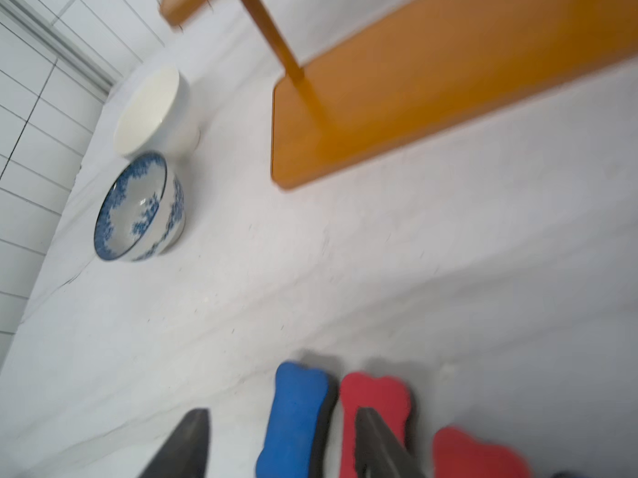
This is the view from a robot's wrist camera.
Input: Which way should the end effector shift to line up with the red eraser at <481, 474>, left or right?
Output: right
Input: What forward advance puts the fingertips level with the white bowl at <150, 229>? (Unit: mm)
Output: 205
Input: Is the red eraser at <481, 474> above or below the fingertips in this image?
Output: below
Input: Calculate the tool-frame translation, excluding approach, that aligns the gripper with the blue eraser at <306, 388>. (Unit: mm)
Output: right: 14 / down: 67
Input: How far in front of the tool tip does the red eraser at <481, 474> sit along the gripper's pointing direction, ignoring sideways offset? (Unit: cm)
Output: 1.6
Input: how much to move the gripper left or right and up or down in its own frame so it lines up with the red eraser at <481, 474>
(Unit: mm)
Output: right: 85 / down: 51
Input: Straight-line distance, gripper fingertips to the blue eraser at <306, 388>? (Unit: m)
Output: 0.099
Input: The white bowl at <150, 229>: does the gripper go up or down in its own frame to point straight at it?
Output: down
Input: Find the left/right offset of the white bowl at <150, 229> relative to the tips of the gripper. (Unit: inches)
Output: left: 4.9
